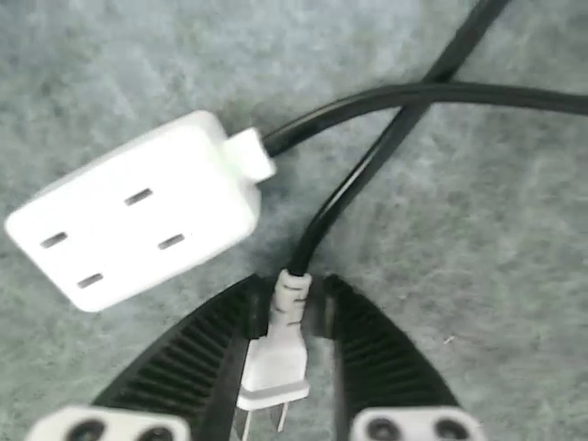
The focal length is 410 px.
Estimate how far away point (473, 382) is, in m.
0.136
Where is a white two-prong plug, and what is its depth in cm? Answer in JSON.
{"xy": [275, 360], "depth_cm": 11.8}
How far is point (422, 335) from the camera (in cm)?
12.8
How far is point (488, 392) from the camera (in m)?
0.138
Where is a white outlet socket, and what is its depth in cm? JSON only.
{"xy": [139, 226], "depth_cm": 8.5}
